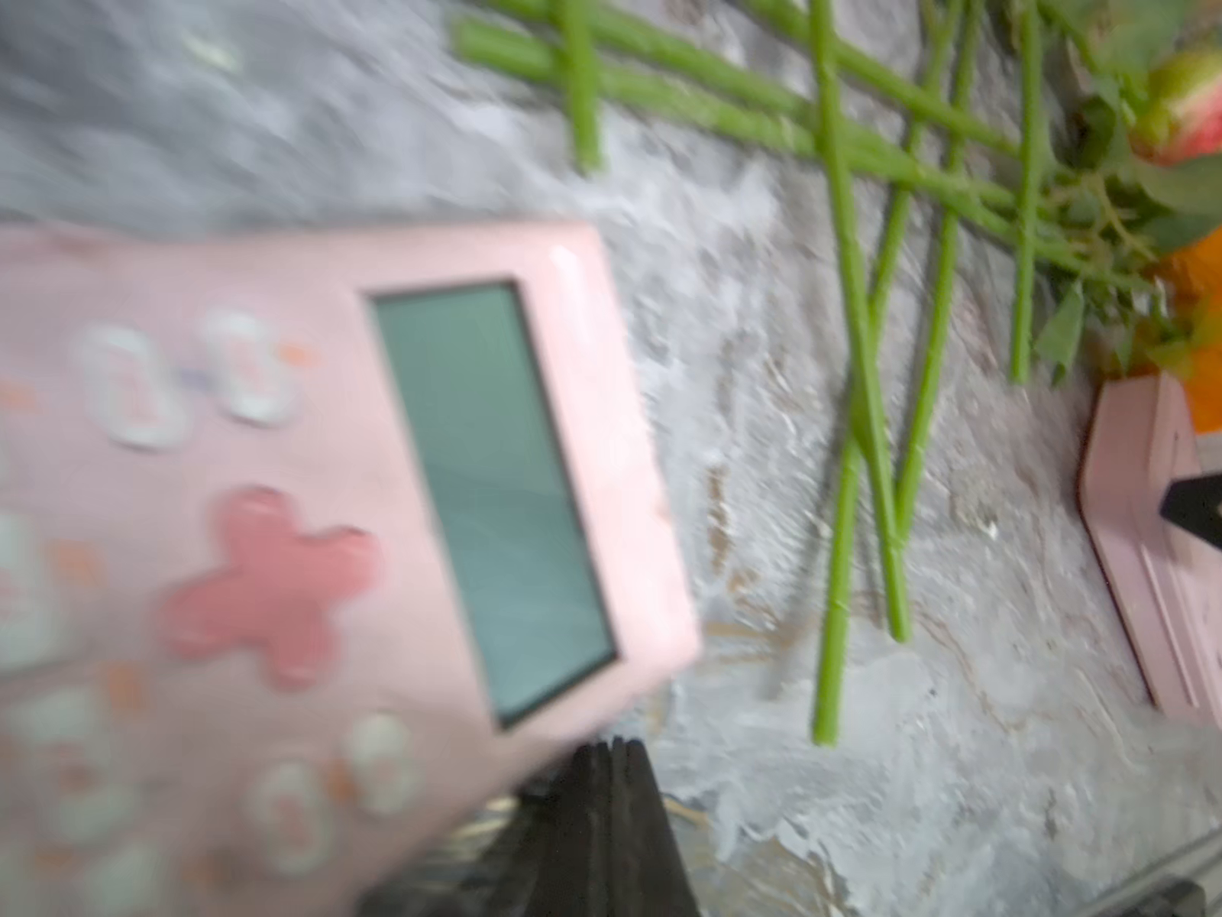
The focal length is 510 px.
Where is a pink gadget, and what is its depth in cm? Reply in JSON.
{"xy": [1168, 578], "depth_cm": 24.0}
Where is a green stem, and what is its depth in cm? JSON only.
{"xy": [1031, 43], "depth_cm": 20.8}
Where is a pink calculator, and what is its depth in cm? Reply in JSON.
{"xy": [288, 578], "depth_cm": 6.1}
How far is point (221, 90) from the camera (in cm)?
7.0
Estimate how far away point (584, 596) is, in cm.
8.3
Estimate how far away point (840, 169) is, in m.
0.132
